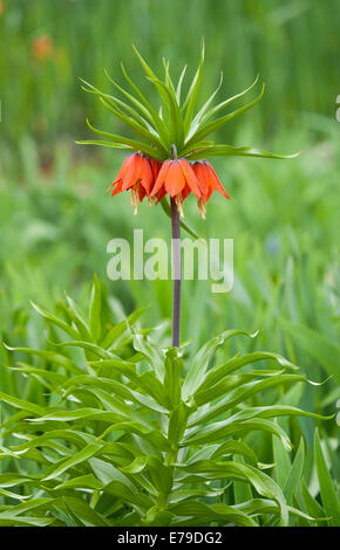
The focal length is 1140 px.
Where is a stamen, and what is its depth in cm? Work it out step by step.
Location: (135, 197)
Edges: (135, 214), (137, 181)
Apparent size = √((137 - 135)² + (214 - 181)²) = 33 px
True size ≈ 4.0 cm
Distance from the camera = focal length × true size / apparent size = 1140 × 4.0 / 33 = 138.2 cm
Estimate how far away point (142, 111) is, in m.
1.386
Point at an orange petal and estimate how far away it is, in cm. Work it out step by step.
Location: (190, 177)
Edges: (181, 158), (199, 198)
Apparent size = √((199 - 181)² + (198 - 158)²) = 44 px
True size ≈ 5.1 cm
Distance from the camera = focal length × true size / apparent size = 1140 × 5.1 / 44 = 132.1 cm
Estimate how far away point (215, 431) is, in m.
1.456
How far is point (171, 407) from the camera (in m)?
1.456
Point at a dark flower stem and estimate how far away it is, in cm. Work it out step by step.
Location: (176, 267)
Edges: (174, 145), (176, 346)
Apparent size = √((176 - 174)² + (346 - 145)²) = 201 px
True size ≈ 24.5 cm
Distance from the camera = focal length × true size / apparent size = 1140 × 24.5 / 201 = 139.0 cm
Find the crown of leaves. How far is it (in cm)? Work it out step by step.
Location: (174, 117)
Edges: (82, 87), (296, 155)
Apparent size = √((296 - 82)² + (155 - 87)²) = 225 px
True size ≈ 26.8 cm
Distance from the camera = focal length × true size / apparent size = 1140 × 26.8 / 225 = 135.8 cm
